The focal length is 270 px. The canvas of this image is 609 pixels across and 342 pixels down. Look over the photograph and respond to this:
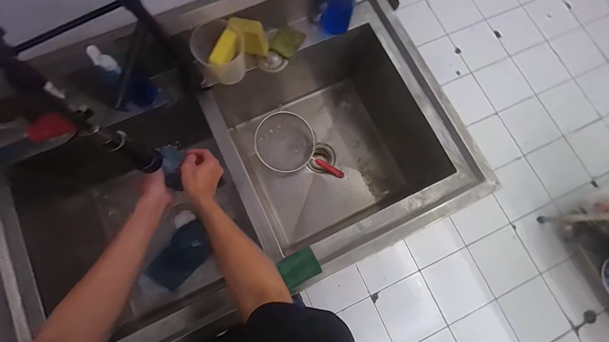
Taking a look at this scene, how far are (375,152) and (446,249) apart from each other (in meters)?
0.828

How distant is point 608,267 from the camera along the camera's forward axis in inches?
50.92

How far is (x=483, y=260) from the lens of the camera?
4.807 feet

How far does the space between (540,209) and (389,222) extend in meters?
1.383

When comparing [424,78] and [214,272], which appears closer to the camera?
[424,78]

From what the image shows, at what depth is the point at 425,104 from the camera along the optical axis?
0.765 meters

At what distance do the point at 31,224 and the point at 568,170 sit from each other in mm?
2546

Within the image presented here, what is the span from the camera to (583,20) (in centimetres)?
178.1

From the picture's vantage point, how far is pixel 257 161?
3.153 feet

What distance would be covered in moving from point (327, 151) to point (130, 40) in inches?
27.14

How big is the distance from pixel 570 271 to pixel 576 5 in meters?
1.693

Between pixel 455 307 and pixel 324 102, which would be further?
pixel 455 307

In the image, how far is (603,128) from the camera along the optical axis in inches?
64.95

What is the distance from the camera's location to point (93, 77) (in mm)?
637

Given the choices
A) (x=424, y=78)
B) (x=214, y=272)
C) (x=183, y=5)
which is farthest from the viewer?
(x=214, y=272)

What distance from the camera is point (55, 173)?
819 millimetres

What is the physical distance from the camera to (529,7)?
1811mm

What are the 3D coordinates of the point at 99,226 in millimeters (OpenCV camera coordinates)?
(-742, 202, 988)

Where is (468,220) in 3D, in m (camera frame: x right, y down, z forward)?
(0.891, 0.271, 1.480)

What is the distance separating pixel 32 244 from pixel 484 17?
2.604 m

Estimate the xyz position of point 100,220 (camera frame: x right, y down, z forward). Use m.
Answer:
(-0.739, 0.181, 0.985)

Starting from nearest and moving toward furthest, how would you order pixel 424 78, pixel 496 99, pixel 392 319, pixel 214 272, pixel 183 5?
pixel 183 5 → pixel 424 78 → pixel 214 272 → pixel 392 319 → pixel 496 99

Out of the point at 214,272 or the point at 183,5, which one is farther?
the point at 214,272
